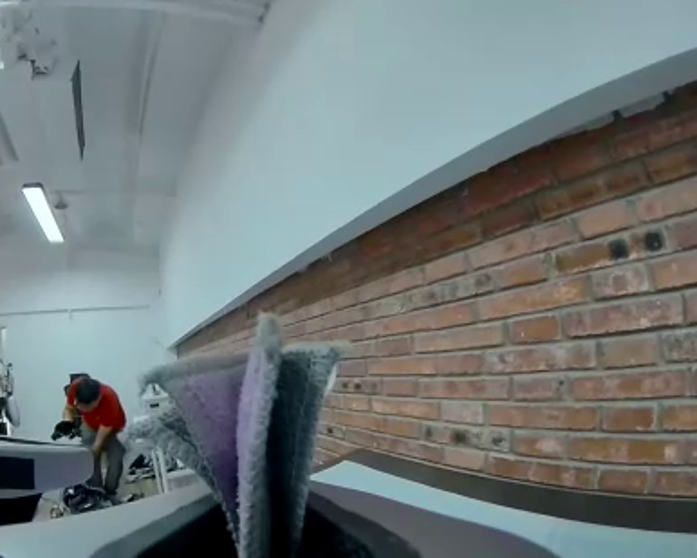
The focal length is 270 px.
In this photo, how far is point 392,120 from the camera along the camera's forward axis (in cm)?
65.8

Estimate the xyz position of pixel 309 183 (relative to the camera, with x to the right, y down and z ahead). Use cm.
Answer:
(-11.4, -31.1, 88.8)

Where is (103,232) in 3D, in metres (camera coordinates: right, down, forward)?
(-3.193, -0.841, 2.795)

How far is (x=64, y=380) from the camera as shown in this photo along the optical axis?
2.099 m

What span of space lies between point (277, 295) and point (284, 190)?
0.497 metres

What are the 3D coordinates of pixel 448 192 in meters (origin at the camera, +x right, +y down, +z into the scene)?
(0.253, -0.219, 0.712)

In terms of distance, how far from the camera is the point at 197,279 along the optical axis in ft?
6.052

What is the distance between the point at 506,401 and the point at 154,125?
2821mm

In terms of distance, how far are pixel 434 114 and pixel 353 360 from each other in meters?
0.712

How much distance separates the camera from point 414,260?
773mm

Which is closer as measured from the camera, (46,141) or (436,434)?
(436,434)

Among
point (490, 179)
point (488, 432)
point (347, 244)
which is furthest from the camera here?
point (347, 244)

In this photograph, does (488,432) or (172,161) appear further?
(172,161)

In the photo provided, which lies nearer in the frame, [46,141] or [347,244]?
[347,244]

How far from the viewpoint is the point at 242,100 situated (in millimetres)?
1327

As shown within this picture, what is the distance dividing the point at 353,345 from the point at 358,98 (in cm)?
73.5

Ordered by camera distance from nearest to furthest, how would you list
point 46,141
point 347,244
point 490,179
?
point 490,179 → point 347,244 → point 46,141

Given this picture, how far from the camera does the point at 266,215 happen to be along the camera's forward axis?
3.577 feet

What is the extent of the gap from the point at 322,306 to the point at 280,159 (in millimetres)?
581

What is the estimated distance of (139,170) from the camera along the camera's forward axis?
87.82 inches

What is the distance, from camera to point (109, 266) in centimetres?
295.7

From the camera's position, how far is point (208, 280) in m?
1.644

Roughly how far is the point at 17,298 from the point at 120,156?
8.415 feet
